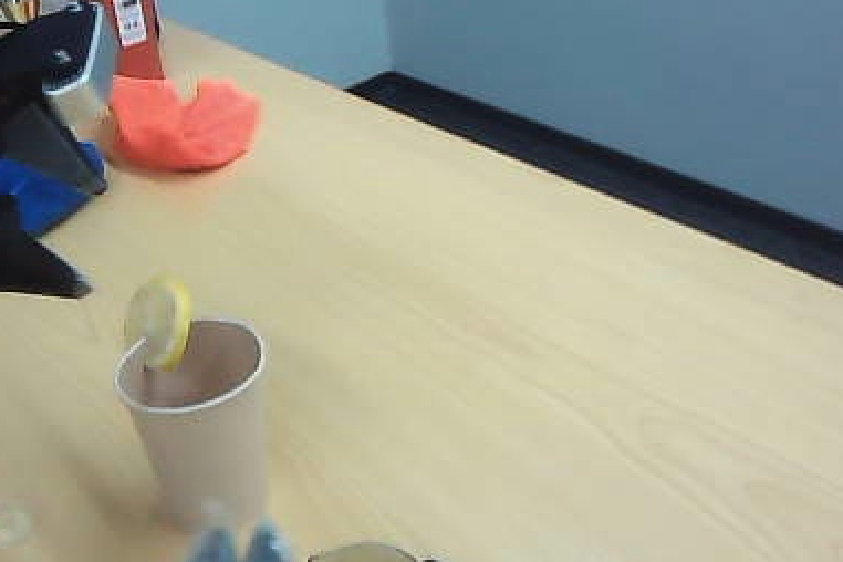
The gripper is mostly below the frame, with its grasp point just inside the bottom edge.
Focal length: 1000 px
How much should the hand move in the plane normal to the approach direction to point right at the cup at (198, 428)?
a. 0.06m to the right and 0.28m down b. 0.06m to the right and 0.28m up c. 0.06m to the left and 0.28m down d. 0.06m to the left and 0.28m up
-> c
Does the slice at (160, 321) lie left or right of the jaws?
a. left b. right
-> a
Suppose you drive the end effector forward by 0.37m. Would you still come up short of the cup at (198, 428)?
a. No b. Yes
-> a
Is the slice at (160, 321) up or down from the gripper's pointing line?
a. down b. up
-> a
